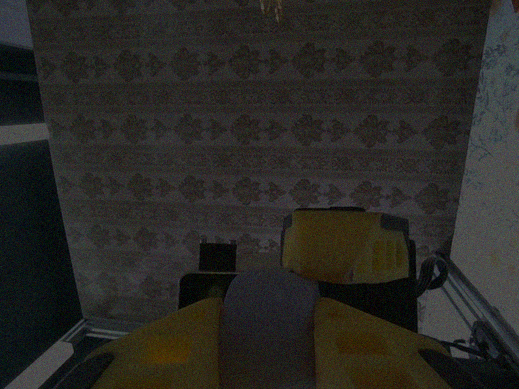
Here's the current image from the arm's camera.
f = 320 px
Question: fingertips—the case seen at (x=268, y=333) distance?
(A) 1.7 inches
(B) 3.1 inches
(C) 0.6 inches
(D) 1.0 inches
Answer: C

